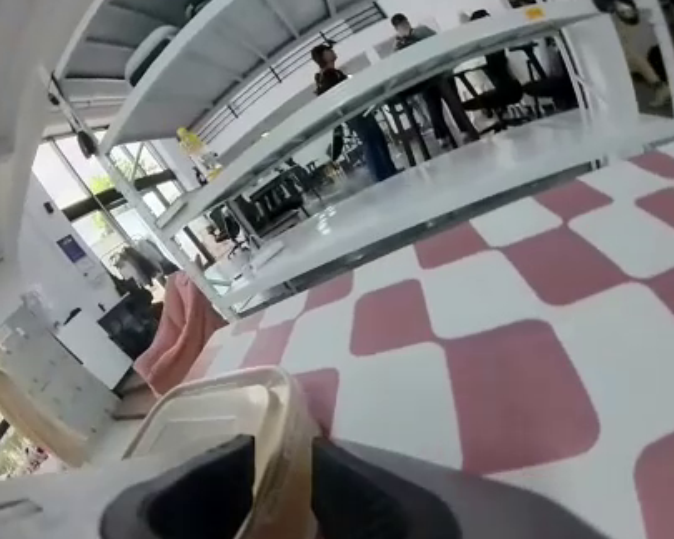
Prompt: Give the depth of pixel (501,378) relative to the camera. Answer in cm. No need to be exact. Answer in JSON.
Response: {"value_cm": 13}

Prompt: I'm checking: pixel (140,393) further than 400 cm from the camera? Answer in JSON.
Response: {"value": false}

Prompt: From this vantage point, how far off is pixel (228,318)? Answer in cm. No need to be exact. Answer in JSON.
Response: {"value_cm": 100}

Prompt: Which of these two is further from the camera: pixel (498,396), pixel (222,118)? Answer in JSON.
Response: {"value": "pixel (222,118)"}

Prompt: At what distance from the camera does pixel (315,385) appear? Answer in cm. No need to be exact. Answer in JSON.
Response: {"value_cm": 19}

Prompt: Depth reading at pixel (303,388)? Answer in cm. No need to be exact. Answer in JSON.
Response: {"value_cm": 19}

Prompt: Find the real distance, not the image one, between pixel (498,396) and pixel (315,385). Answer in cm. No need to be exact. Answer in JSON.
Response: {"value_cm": 13}

